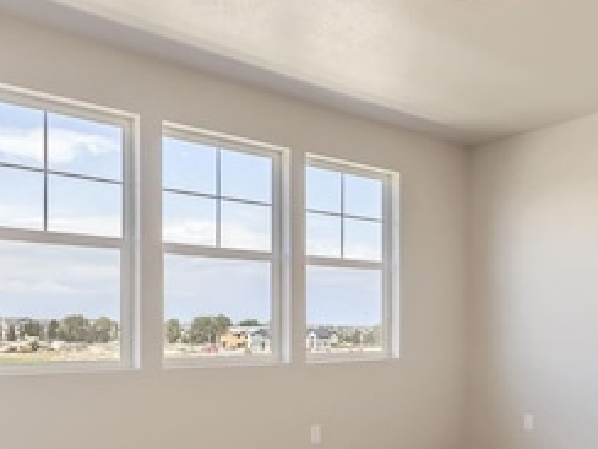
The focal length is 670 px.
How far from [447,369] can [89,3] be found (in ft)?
11.6

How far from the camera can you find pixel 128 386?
148 inches

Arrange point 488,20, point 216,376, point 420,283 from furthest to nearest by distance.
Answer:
point 420,283 > point 216,376 > point 488,20

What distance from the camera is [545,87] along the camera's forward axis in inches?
165

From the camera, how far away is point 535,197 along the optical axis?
500 cm

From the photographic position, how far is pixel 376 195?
5.20m

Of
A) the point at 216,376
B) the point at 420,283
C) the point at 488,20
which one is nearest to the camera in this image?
the point at 488,20

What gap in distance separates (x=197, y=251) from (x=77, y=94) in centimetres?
104

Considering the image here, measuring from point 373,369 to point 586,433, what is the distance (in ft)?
5.26

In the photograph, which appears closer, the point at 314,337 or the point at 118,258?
the point at 118,258

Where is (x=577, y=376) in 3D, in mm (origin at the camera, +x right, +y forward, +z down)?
(2007, 4455, 1087)

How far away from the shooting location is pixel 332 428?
14.8 feet

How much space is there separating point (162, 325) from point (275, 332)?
828 mm

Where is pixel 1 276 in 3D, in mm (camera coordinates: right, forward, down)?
(-1448, 3550, 292)

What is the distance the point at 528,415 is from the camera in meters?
4.77

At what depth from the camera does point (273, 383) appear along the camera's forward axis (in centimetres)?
430

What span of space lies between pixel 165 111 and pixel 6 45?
82cm

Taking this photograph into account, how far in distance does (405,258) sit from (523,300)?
0.97 m

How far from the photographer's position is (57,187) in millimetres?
3778

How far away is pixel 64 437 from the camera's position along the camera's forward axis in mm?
3513

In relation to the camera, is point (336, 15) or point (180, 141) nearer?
point (336, 15)

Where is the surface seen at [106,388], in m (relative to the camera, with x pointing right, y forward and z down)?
(-1.02, 3.69, 0.91)
